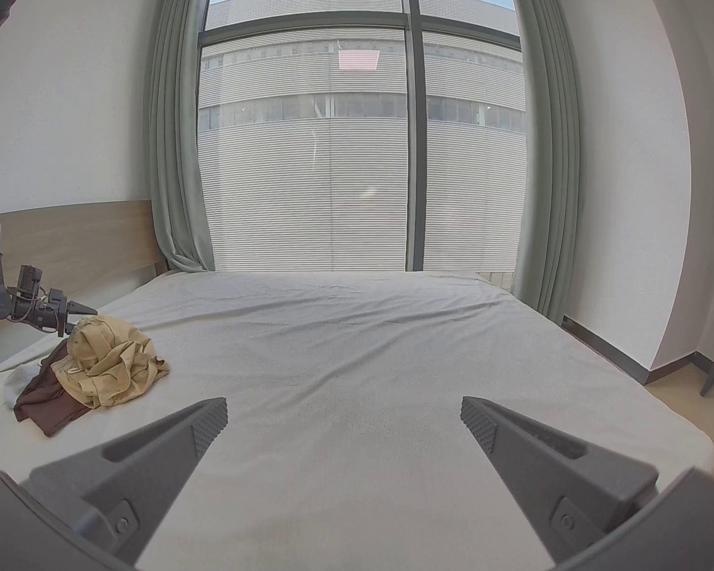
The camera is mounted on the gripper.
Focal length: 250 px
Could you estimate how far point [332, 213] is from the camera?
Maybe 1531 millimetres.
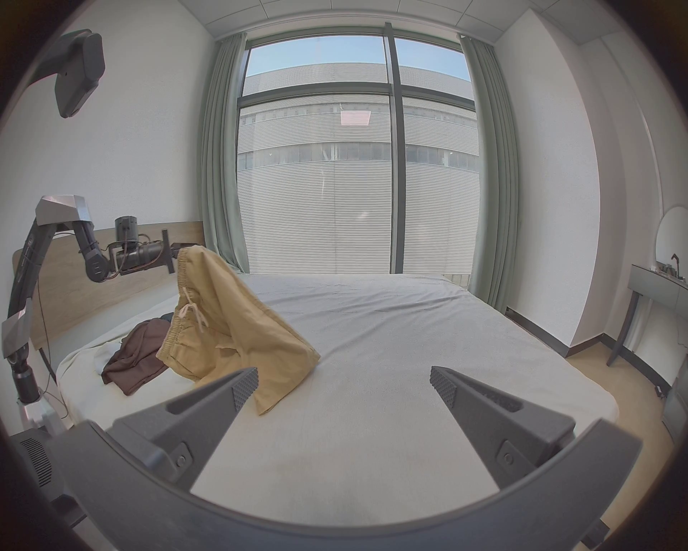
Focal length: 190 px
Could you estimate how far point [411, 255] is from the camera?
Maybe 1483 millimetres.
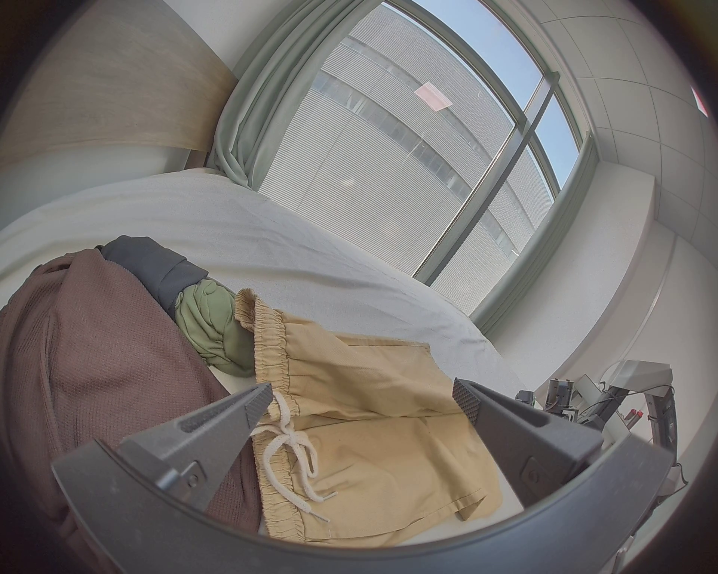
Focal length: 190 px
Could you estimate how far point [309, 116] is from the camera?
Maybe 848 millimetres.
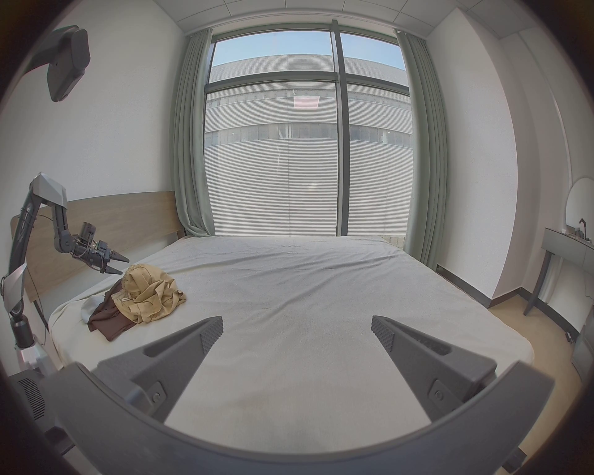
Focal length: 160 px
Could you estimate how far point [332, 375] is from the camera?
Maybe 290 millimetres.
